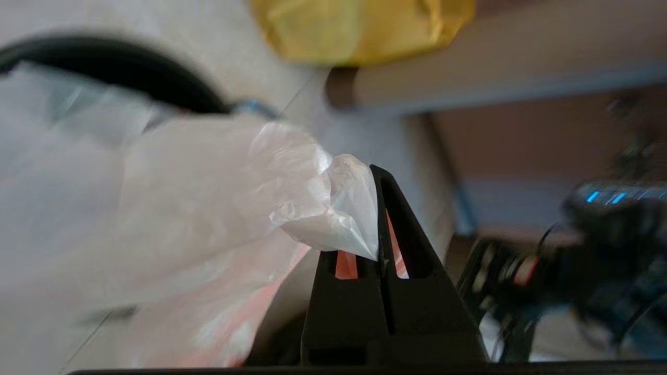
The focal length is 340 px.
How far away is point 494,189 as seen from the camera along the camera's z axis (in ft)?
4.121

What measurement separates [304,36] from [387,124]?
1.474 feet

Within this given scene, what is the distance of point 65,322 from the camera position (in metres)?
0.520

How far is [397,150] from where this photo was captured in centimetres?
111.6

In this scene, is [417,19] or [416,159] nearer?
[417,19]

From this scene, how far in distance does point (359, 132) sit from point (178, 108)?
67.6cm

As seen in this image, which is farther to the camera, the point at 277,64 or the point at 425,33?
the point at 277,64

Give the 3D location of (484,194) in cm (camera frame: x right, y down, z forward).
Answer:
(58.9, 1.5, 130.4)

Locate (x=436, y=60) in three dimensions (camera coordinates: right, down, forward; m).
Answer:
(0.197, -0.245, 0.638)

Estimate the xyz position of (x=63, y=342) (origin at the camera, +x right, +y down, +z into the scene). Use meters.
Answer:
(-0.413, 0.235, 0.521)

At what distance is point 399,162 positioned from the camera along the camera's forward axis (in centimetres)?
112.0

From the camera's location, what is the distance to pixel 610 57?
1.457 feet

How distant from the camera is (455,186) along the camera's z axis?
53.50 inches

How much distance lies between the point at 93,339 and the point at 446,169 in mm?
1179

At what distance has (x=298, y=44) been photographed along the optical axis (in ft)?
2.416

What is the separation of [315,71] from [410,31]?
1.104 feet

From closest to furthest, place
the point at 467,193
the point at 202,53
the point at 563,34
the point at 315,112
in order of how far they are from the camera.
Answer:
the point at 563,34 < the point at 202,53 < the point at 315,112 < the point at 467,193

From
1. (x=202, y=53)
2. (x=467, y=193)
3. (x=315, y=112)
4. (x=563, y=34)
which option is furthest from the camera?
(x=467, y=193)

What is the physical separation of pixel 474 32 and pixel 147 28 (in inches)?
22.27

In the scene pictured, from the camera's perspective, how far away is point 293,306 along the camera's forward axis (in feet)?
2.437

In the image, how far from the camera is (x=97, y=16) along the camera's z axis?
52.6 cm

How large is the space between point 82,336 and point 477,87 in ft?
2.527
